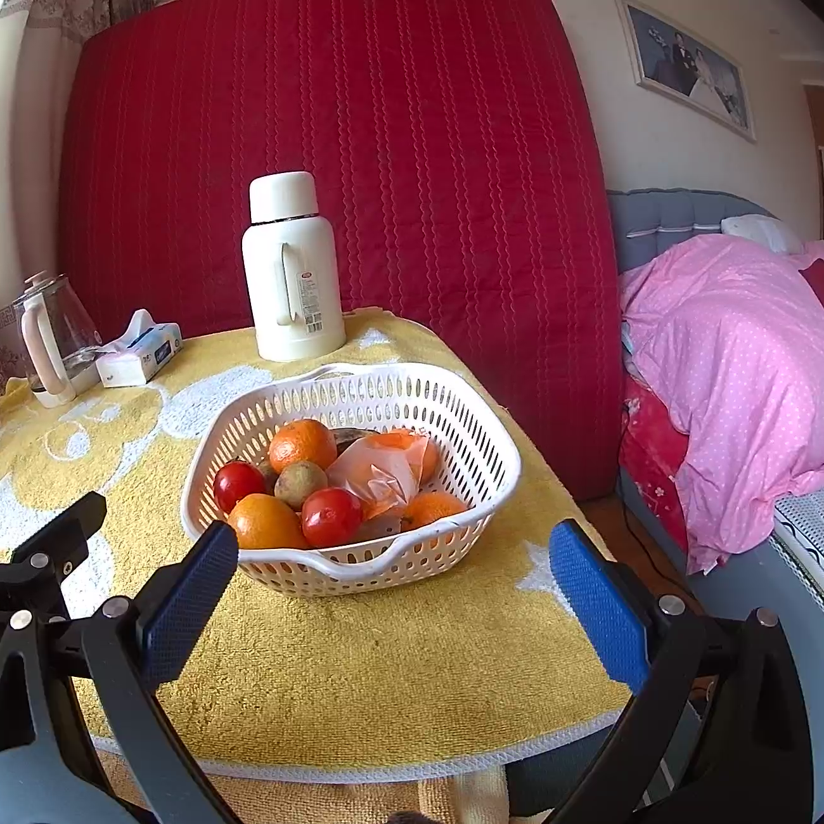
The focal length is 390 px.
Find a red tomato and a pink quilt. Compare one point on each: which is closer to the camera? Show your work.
Red tomato: at (332, 513), depth ≈ 16.7 cm
Pink quilt: at (716, 373), depth ≈ 70.4 cm
Compare the depths: 16.7 < 70.4
Closer: red tomato
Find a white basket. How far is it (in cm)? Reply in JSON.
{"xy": [427, 399], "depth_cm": 27.7}
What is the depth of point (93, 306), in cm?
90.6
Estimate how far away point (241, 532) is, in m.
0.162
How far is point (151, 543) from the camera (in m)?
0.227
